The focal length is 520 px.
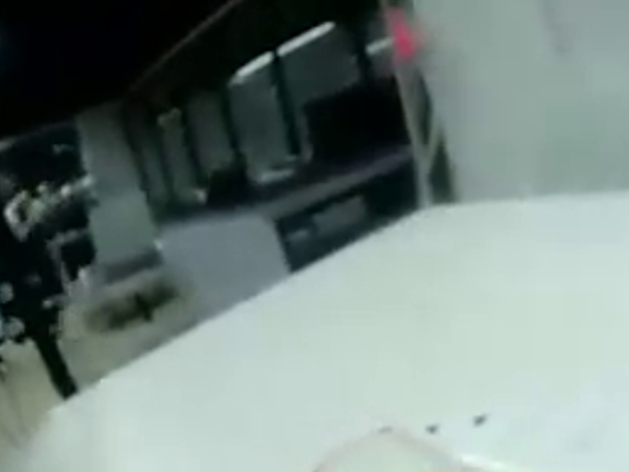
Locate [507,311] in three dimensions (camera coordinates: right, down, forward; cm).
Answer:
(18.3, 7.4, 46.6)

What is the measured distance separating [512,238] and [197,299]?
230.0 cm

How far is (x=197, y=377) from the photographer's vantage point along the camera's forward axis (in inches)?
22.23

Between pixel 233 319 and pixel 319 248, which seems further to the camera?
pixel 319 248

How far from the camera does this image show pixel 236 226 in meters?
2.35

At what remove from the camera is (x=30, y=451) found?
0.50 meters

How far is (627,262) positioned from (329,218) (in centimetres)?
197.1

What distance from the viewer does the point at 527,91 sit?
8.050ft

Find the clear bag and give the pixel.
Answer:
(365, 463)

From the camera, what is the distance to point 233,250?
2.41m

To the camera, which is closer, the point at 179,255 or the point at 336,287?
the point at 336,287

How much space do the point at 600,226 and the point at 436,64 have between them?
239.8cm

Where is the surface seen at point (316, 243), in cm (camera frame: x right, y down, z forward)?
(1.1, 3.3, 234.9)

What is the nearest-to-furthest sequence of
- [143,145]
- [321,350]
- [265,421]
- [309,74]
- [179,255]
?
[265,421], [321,350], [179,255], [309,74], [143,145]

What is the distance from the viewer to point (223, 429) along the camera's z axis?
43.0cm

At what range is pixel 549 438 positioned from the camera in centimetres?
27.5

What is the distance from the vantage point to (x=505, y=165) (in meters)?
2.69

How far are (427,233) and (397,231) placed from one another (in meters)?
0.09
